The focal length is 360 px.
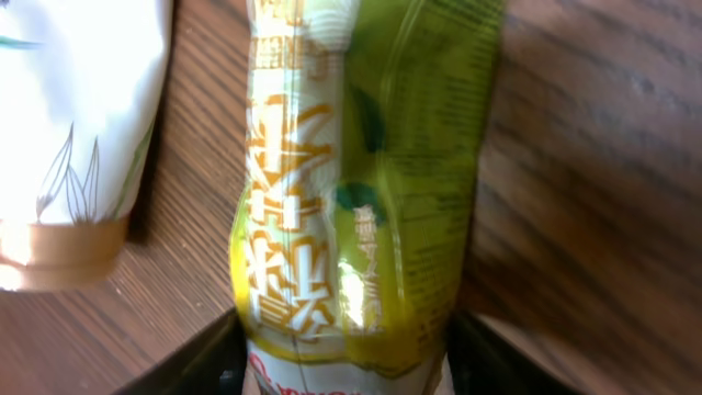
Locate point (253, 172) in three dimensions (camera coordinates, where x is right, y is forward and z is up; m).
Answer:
(-0.018, 0.068, 0.004)

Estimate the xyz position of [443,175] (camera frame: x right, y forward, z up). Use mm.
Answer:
(22, 81, 5)

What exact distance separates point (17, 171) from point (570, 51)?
0.17m

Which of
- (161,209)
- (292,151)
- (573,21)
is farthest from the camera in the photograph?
(161,209)

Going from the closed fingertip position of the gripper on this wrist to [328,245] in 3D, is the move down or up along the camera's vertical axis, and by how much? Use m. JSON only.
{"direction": "up", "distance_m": 0.025}

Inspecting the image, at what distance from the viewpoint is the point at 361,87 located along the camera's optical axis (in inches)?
2.54

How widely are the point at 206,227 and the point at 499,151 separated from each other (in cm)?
11.3

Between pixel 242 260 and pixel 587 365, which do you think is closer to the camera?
pixel 242 260

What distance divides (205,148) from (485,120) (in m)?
0.10

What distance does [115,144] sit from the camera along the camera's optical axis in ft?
0.42

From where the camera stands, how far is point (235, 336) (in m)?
0.08

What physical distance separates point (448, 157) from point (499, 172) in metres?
0.02

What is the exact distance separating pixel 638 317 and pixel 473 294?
0.04 metres

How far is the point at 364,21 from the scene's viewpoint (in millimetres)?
61

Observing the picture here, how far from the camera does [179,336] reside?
0.543 ft

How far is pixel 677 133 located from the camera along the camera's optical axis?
0.259ft

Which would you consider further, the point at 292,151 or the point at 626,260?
the point at 626,260

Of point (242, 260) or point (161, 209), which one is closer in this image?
point (242, 260)

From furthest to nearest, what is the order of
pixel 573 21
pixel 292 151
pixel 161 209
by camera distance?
pixel 161 209, pixel 573 21, pixel 292 151

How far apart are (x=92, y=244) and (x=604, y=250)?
169 millimetres

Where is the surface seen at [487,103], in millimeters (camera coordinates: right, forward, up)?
(37, 93, 24)

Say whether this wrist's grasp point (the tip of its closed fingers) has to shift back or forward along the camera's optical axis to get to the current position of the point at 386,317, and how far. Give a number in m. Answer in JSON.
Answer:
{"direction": "back", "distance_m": 0.026}

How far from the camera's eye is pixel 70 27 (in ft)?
0.37

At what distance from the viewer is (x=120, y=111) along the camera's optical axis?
0.12 metres

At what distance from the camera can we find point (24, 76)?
0.355 feet

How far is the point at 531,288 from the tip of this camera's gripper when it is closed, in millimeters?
52

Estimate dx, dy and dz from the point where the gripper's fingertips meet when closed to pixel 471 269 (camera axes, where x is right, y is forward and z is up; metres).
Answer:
(0.036, 0.008, 0.013)
